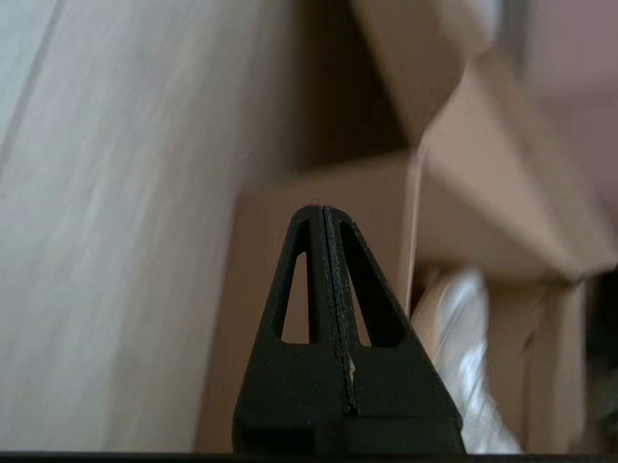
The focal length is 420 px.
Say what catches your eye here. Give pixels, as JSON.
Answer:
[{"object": "shoebox", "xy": [259, 257]}]

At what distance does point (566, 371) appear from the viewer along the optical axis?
1.193ft

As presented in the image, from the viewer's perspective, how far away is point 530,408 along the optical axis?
0.366 m

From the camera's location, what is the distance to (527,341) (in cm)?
38.3

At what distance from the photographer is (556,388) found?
1.185 ft
